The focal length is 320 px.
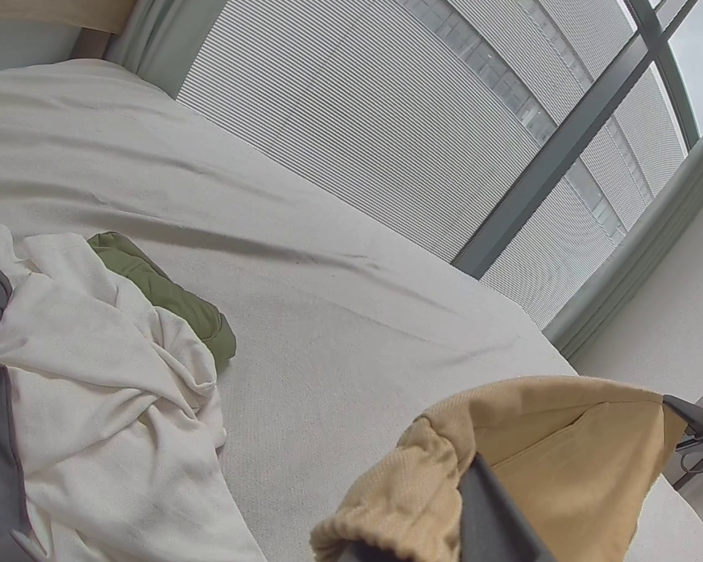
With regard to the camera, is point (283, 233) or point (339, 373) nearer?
point (339, 373)

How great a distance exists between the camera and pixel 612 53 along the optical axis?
988 mm

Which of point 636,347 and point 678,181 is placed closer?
point 678,181

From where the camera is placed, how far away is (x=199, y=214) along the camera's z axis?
0.45 meters

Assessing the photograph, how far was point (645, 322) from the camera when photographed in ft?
4.57

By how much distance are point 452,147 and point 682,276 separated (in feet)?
5.55

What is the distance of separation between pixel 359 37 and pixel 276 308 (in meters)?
1.04

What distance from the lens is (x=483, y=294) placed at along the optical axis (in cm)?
113.0

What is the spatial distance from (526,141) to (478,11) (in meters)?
0.61

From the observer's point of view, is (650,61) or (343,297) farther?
(650,61)

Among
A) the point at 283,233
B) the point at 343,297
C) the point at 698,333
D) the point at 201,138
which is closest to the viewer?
the point at 343,297

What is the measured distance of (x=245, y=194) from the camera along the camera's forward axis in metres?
0.61

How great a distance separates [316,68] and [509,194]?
98.7 cm

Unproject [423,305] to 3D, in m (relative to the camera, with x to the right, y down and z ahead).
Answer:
(0.154, 0.053, 0.671)

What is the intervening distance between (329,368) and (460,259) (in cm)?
126.1

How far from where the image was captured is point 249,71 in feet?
3.13

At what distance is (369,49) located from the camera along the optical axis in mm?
977

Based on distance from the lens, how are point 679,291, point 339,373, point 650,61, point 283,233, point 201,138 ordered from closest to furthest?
point 339,373 < point 283,233 < point 201,138 < point 650,61 < point 679,291

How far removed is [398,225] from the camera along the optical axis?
1.35m

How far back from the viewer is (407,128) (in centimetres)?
114.7

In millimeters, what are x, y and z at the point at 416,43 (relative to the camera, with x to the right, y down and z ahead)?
(186, -871, 979)

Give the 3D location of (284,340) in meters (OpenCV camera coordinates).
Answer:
(-0.075, 0.064, 0.352)

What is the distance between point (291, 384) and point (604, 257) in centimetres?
195.7
